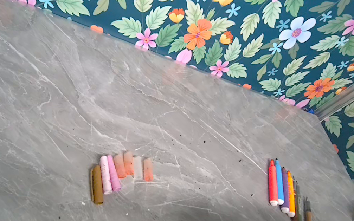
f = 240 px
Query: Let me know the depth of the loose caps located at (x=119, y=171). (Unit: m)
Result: 0.372 m
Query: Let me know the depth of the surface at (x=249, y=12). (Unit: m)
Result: 0.660 m
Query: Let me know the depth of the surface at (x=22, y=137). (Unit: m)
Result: 0.330 m
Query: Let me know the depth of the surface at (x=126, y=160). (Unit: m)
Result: 0.392 m
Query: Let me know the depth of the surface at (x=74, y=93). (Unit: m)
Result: 0.433 m
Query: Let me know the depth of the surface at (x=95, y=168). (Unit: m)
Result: 0.354 m
